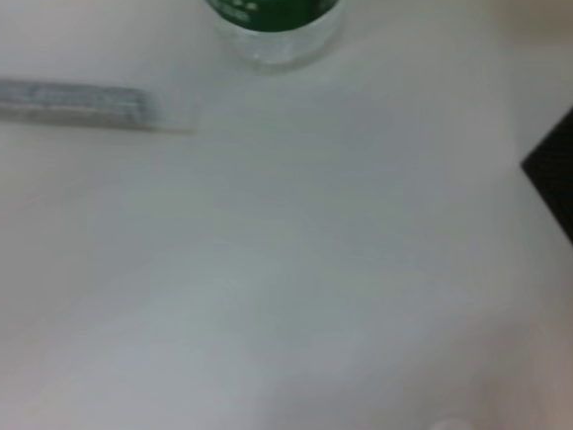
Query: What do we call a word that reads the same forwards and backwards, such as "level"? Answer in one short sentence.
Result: It is called a palindrome.
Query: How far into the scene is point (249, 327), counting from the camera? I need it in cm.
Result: 21.8 cm.
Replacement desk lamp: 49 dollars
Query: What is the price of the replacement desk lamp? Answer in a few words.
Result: 49 dollars
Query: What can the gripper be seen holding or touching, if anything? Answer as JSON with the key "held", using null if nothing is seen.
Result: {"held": null}
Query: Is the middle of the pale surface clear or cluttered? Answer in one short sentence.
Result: The middle of the surface is clear.
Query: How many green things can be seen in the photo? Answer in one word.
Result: One
